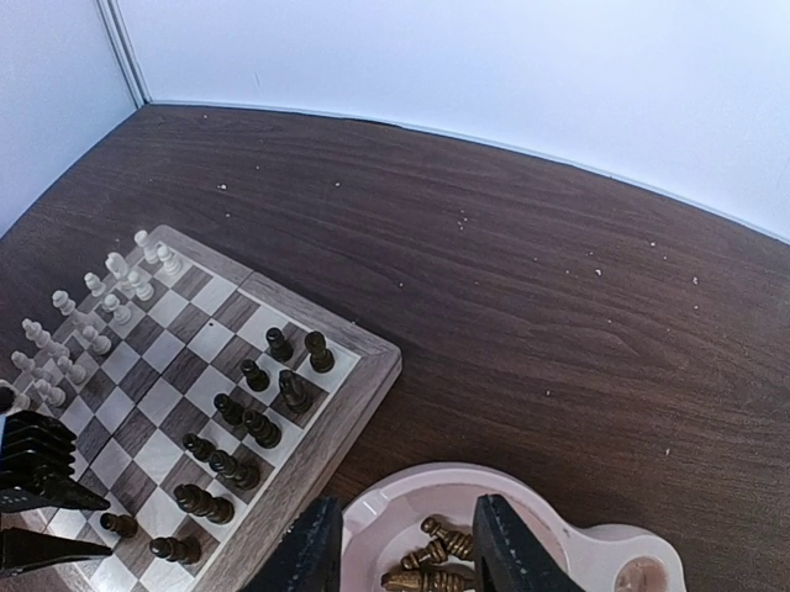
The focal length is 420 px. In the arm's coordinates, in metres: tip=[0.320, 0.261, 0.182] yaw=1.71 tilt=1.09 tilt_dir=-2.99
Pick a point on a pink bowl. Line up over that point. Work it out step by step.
Pink bowl: at (393, 503)
Going straight down, the gripper lands at: (419, 552)
Gap right in the image ≈ -0.014 m
Gap up in the image ≈ 0.026 m
Image right, in the arm's axes = (cos(yaw), sin(yaw)) = (cos(1.71), sin(1.71)) = (-0.139, 0.990)
Image up, in the arm's axes = (-sin(yaw), cos(yaw)) = (-0.990, -0.139)
Move = gap right × image right + gap up × image up = -0.014 × (-0.139, 0.990) + 0.026 × (-0.990, -0.139) = (-0.024, -0.017) m
Target = tip + move = (0.320, 0.261) + (-0.024, -0.017) = (0.296, 0.244) m
Distance to move = √((-0.024)² + (-0.017)²) = 0.029 m
Lined up before the move (within 0.02 m)? 0.029 ≥ 0.02, so no
